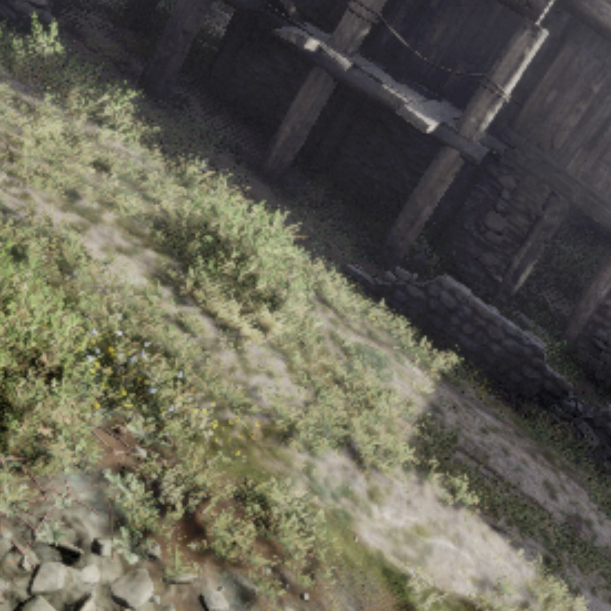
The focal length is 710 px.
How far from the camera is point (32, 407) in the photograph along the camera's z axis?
4.64 m

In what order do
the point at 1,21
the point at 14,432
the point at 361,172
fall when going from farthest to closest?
the point at 361,172 → the point at 1,21 → the point at 14,432

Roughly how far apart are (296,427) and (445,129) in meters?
6.27

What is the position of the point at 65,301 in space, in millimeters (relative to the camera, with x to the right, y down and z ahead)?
(-1870, 1, 6142)

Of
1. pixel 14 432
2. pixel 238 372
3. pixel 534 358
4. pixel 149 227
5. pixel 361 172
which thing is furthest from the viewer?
pixel 361 172

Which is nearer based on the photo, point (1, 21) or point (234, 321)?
point (234, 321)

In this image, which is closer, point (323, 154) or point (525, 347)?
point (525, 347)

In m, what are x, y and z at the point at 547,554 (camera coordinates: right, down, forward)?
(2.36, 2.42, 6.44)

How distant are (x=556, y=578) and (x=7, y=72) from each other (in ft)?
27.6

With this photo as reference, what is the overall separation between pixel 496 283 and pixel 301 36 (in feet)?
18.1

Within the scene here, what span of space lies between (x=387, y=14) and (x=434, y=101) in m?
2.39

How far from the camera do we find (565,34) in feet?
38.8

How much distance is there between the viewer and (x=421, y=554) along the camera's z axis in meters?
5.57

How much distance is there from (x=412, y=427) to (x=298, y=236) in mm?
3691

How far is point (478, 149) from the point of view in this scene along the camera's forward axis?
34.9 feet

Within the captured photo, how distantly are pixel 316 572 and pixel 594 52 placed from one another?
10397mm

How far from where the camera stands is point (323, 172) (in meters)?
13.3

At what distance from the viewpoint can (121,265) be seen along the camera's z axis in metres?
7.02

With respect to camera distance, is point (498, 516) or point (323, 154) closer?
point (498, 516)

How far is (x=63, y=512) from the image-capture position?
14.5 feet

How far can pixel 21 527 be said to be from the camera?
4197 millimetres

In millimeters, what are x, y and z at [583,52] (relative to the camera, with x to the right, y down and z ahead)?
(4738, -4237, 11826)

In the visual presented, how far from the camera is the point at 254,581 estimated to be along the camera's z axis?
4637 mm
